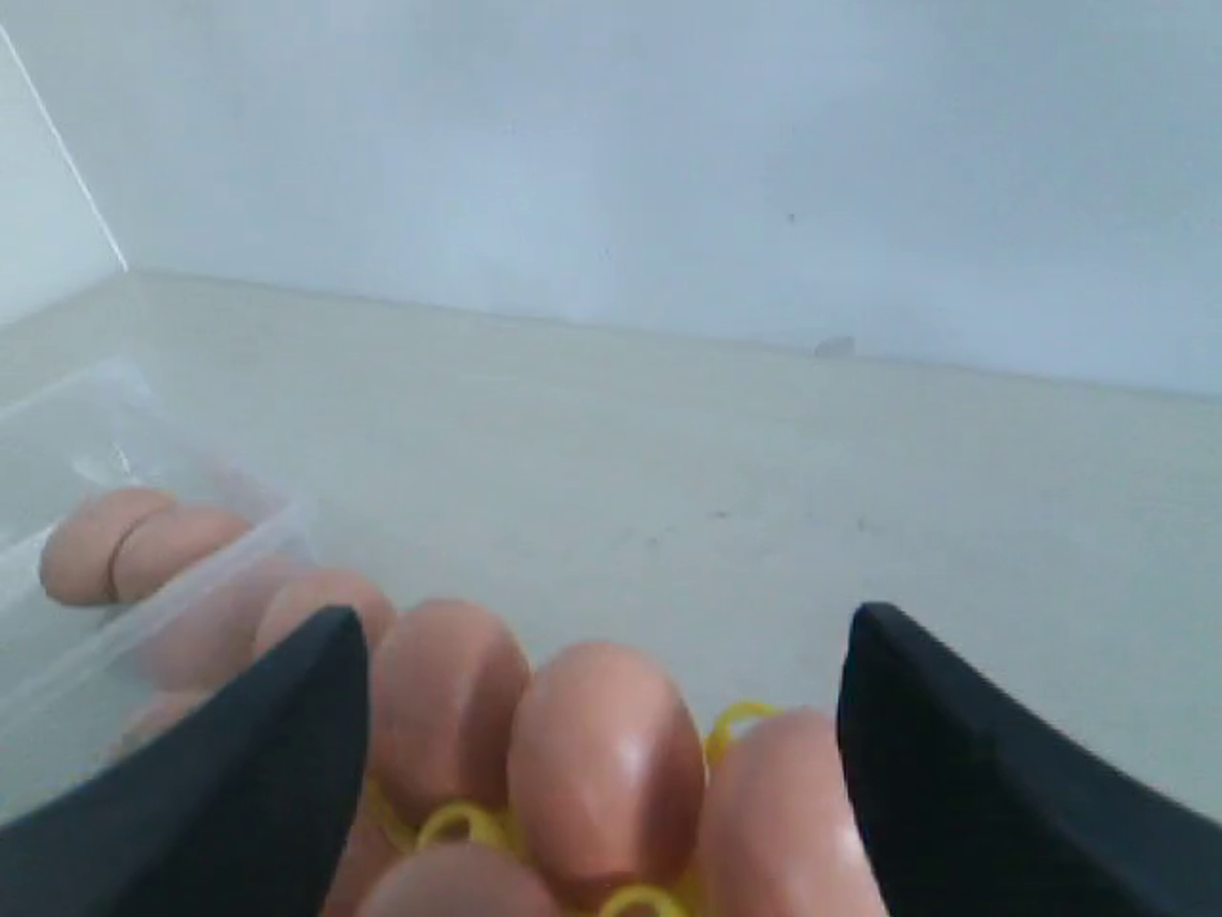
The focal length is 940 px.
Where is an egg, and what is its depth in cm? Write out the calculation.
Pixel: (604, 749)
Endpoints: (567, 649), (641, 882)
Span in the image = sqrt((641 - 567)^2 + (882 - 649)^2) = 244 px
Real span: about 4.8 cm
Distance from the camera = focal length * real span / span in the image = 940 * 4.8 / 244 = 18.5 cm
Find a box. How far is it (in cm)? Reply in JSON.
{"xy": [96, 434], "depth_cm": 49.2}
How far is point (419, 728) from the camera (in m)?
0.21
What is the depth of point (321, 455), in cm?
49.3
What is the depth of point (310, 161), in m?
0.64
